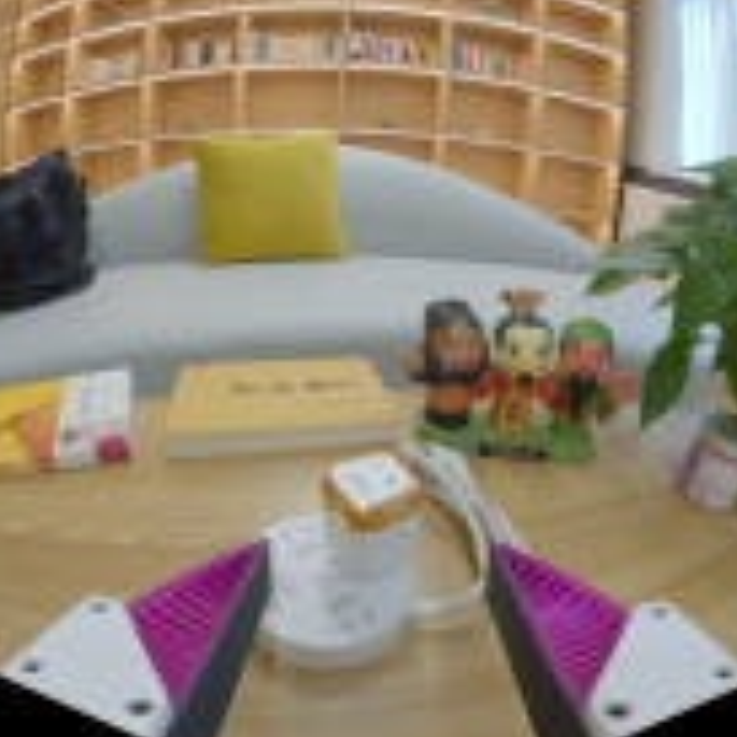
Looking at the point at column 433, row 427 and the point at column 395, row 642, what sits nearer the lens is the point at column 395, row 642.
The estimated distance from the point at column 486, row 303 to the point at column 271, row 680 is 86.0 centimeters.
The point at column 486, row 303 sits 95.5 centimeters from the camera.
The estimated distance from the point at column 309, row 239 to the point at column 363, row 524 is 106.2 centimeters.
Comparing the point at column 363, row 524 with the point at column 309, row 239, the nearer to the camera is the point at column 363, row 524.
The camera is separated from the point at column 357, row 180 by 127.1 centimeters.
From the viewpoint of this photo, the point at column 271, row 680 is 20.6 centimeters away.
